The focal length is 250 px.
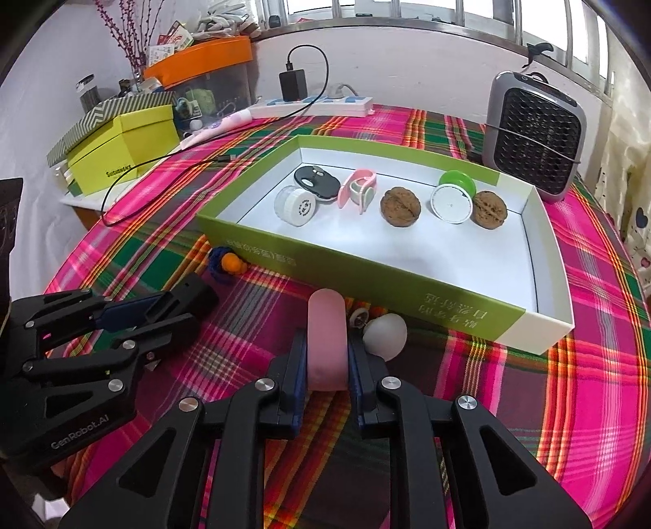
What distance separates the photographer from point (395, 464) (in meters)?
0.051

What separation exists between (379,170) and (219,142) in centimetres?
29.6

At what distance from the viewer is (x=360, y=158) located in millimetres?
222

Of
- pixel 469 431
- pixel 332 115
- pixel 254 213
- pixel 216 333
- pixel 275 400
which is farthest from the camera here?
pixel 332 115

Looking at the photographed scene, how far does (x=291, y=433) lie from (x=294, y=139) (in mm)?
248

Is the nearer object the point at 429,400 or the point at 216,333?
the point at 429,400

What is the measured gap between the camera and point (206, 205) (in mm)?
159

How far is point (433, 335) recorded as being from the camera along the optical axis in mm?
122

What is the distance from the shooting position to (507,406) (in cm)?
9.1

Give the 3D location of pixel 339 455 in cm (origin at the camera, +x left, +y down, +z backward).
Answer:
(-0.7, 8.3, -9.1)

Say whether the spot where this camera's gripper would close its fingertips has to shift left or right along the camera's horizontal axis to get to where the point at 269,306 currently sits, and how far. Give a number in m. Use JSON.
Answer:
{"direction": "left", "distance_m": 0.033}

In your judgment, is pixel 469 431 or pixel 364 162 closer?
pixel 469 431

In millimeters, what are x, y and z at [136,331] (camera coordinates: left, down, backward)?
(95, 30, -99)

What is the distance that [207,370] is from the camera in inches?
4.83

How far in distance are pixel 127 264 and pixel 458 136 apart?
18.25 inches

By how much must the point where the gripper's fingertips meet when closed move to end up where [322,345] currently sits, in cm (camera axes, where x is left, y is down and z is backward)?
(0.2, -0.6, 2.5)

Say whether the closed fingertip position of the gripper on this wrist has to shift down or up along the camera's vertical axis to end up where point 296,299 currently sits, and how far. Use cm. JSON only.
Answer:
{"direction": "up", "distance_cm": 2.1}

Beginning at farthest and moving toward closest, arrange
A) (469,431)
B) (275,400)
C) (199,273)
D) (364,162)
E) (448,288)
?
(364,162) → (199,273) → (448,288) → (275,400) → (469,431)

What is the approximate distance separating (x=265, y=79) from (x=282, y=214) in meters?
0.602

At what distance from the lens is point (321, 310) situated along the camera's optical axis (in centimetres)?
11.5

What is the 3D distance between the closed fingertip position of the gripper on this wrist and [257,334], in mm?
39

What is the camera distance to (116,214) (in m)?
0.263

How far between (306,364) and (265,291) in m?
0.066

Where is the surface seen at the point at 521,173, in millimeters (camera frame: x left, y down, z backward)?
(-208, -104, -186)

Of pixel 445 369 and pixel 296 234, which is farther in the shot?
pixel 296 234

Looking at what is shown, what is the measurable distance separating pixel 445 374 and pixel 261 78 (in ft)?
2.452

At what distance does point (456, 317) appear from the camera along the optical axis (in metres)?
0.112
